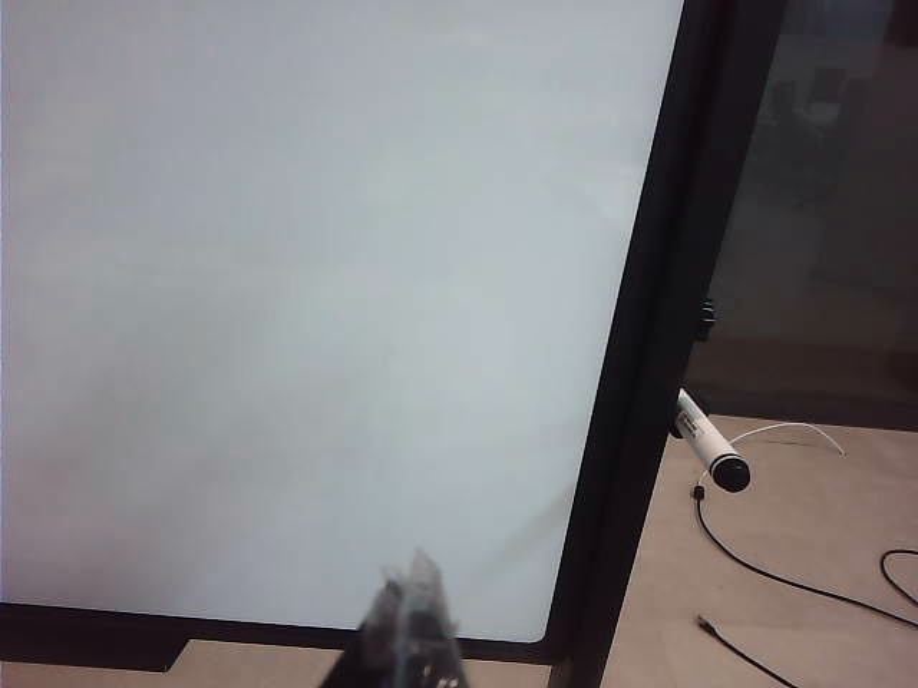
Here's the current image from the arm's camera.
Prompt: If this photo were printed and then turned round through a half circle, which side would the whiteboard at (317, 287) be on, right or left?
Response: Right.

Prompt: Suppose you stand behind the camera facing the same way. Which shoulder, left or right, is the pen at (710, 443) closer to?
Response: Right.

